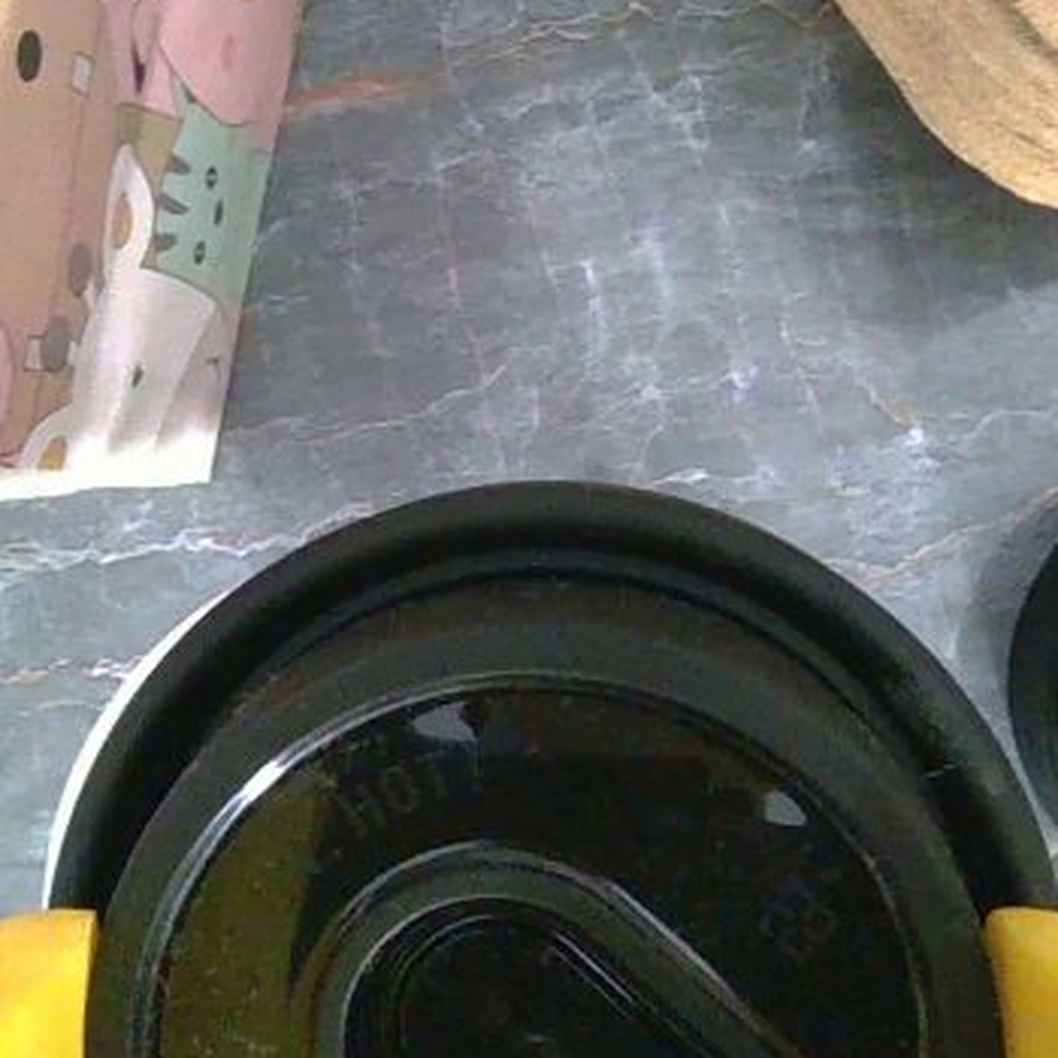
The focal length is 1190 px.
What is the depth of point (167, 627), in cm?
24.1
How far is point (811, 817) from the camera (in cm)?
8.6
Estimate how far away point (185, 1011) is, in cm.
8.7
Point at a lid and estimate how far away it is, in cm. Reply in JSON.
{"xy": [554, 866], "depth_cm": 8.6}
